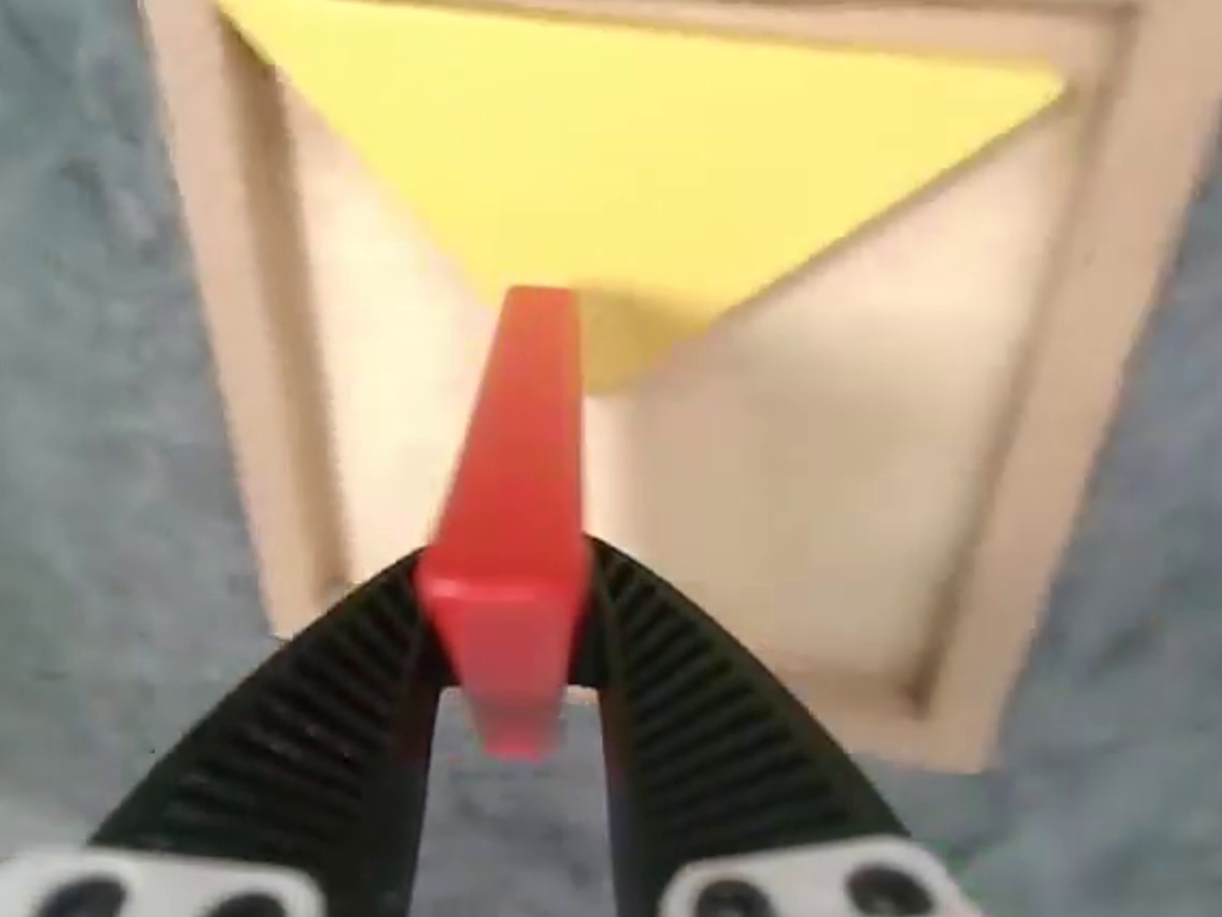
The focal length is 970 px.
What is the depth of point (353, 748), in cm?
8.9
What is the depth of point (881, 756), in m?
0.161
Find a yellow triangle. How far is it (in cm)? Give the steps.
Pixel: (657, 171)
Edges: (600, 389), (640, 27)
Apparent span = sqrt((640 - 600)**2 + (389 - 27)**2) = 364 px
Real span ~ 4.8 cm
Distance = focal length * real span / apparent span = 970 * 4.8 / 364 = 12.8 cm
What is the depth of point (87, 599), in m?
0.196
